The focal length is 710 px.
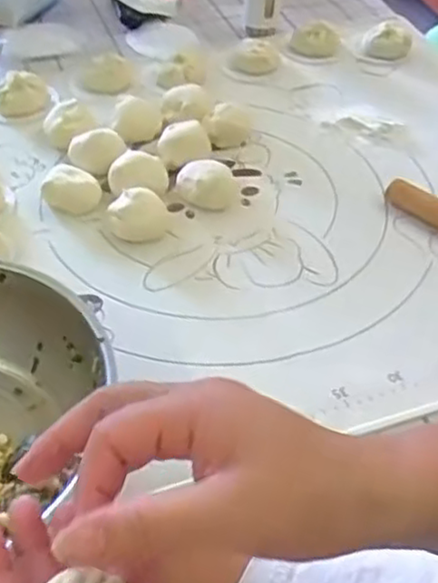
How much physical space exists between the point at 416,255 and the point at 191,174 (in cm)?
22.7

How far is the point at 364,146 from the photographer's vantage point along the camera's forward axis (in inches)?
31.39

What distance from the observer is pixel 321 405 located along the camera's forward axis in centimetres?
55.5

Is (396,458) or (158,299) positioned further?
(158,299)

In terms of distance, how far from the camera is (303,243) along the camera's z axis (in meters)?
0.685

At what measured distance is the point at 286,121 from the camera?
831mm

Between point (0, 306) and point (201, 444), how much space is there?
1.156 feet

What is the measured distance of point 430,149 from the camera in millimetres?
798

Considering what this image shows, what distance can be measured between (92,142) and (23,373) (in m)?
0.280

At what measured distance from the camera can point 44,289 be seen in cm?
53.6

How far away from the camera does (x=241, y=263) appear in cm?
66.2

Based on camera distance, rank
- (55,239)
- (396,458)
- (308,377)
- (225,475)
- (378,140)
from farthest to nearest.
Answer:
1. (378,140)
2. (55,239)
3. (308,377)
4. (396,458)
5. (225,475)

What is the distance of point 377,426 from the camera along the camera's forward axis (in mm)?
542

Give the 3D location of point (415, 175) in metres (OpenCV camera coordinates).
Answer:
(0.207, -0.121, 0.773)

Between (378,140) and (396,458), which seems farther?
(378,140)

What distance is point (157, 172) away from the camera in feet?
2.353

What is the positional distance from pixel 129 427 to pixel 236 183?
1.657ft

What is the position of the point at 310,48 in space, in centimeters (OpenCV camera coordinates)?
(11.5, -30.8, 93.3)

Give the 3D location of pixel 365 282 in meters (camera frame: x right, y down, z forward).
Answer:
(0.132, -0.007, 0.649)

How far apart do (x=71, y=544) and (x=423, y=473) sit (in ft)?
0.417

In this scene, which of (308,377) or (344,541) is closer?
(344,541)

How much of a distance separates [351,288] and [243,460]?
42.1 cm

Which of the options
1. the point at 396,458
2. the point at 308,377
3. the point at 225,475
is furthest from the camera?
the point at 308,377
